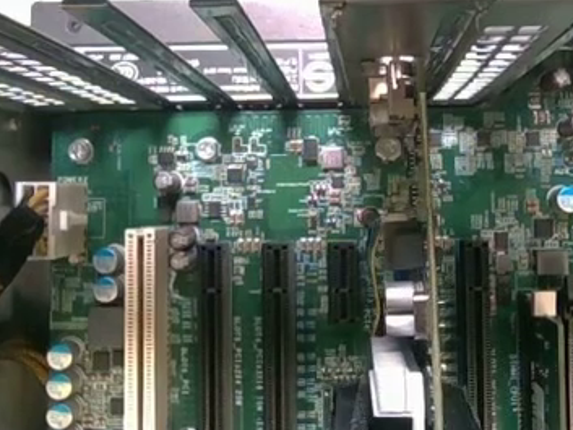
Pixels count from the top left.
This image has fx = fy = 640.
From the look of it, the surface at (41, 75) is 0.16 m from the camera.
The distance separating the surface at (17, 10) and the motherboard at (304, 187) is roughly 0.11 m.
Relative to the camera, the motherboard at (304, 187) sits at a depth of 0.21 m.
Of the surface at (17, 10) and the surface at (241, 88), the one sitting further away is the surface at (241, 88).
In the depth comparison of the surface at (8, 237) and the surface at (526, 85), the closer one is the surface at (8, 237).
Relative to the camera, the surface at (263, 419) sits at a depth of 0.21 m.
